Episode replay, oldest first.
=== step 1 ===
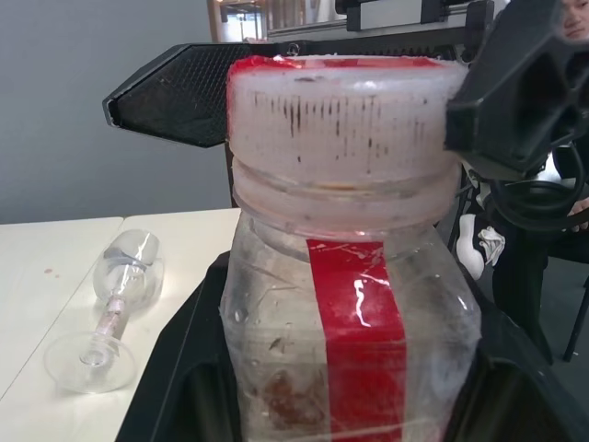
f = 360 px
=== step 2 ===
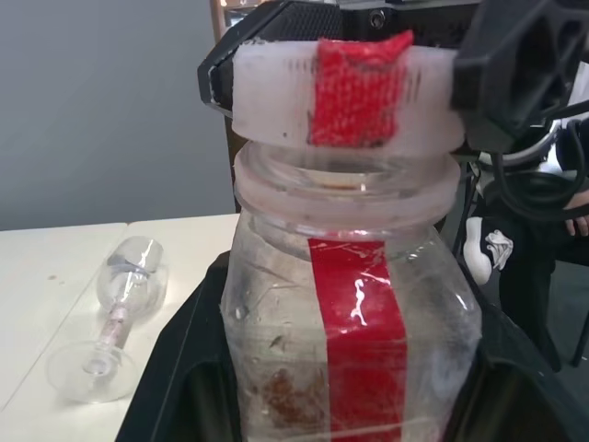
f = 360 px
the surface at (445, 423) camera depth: 63 mm
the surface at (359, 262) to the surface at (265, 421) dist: 32 mm
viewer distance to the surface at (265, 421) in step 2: 62 mm
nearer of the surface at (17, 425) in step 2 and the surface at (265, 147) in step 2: the surface at (265, 147) in step 2
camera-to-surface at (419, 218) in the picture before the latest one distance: 60 mm
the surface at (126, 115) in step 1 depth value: 79 mm
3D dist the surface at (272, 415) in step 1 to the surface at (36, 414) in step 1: 326 mm
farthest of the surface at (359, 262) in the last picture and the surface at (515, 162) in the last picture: the surface at (515, 162) in the last picture
